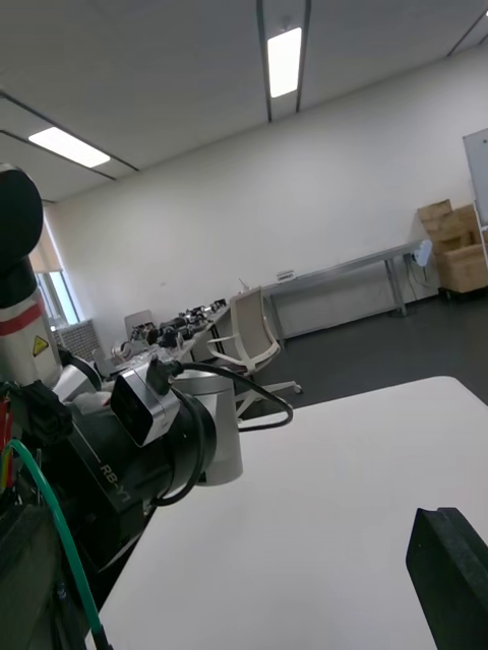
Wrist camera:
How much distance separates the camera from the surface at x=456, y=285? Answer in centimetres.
It's about 457.9 centimetres away.
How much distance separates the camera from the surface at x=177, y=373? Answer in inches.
Estimated at 10.1 inches.
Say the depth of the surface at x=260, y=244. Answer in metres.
It's about 5.121 metres away.
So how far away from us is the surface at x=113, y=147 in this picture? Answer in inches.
It's 174.9 inches away.
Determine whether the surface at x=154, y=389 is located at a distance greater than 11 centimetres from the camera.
Yep.
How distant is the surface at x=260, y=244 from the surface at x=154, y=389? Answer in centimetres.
About 499.8 centimetres, straight-line.
